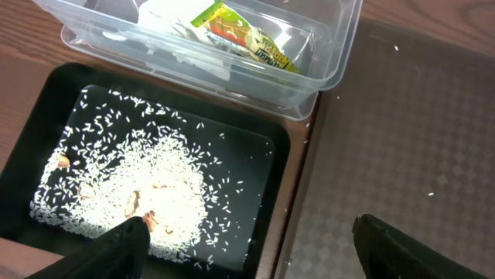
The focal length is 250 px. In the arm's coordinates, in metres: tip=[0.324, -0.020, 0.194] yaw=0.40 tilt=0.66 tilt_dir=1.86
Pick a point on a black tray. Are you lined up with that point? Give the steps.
Black tray: pixel (260, 136)
Where the gripper would land, going straight down: (234, 203)
Error right in the picture ≈ 0.030 m
Error up in the picture ≈ 0.079 m
Picture right, in the arm's axes = (cos(yaw), sin(yaw)) = (cos(0.40), sin(0.40)) = (0.921, 0.389)
Picture up, in the arm's axes = (-sin(yaw), cos(yaw)) = (-0.389, 0.921)
Move = error right × picture right + error up × picture up = 0.030 × (0.921, 0.389) + 0.079 × (-0.389, 0.921) = (-0.003, 0.084) m
New position = tip + move = (0.324, -0.020) + (-0.003, 0.084) = (0.321, 0.064) m
Length of the move = √((-0.003)² + 0.084²) = 0.084 m
Lined up (within 0.02 m)? 0.084 ≥ 0.02, so no
